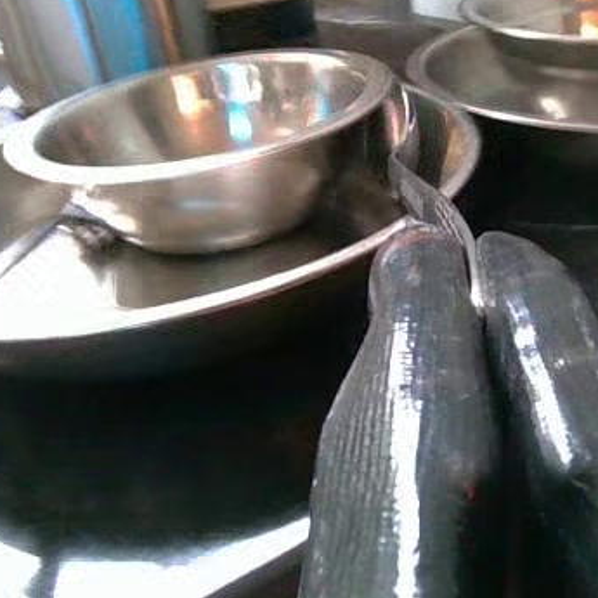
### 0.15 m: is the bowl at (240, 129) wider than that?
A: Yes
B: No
B: No

